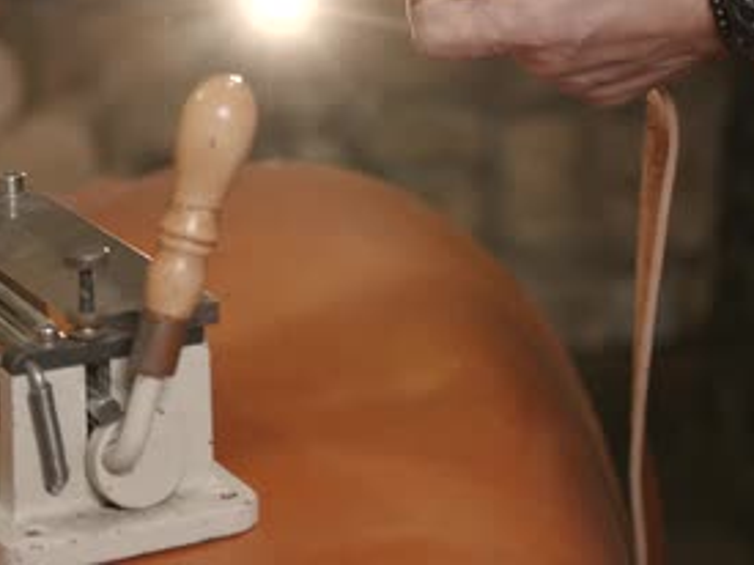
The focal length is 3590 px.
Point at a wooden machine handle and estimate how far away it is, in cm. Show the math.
Pixel: (193, 212)
Edge pixels: (152, 374), (231, 75)
Span in pixels = sqrt((231 - 152)**2 + (374 - 75)**2) = 309 px
Actual span ~ 12.8 cm
Depth = focal length * actual span / span in pixels = 3590 * 12.8 / 309 = 148.7 cm
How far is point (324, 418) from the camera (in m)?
1.64
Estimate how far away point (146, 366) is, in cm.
147.6
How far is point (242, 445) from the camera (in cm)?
160.5
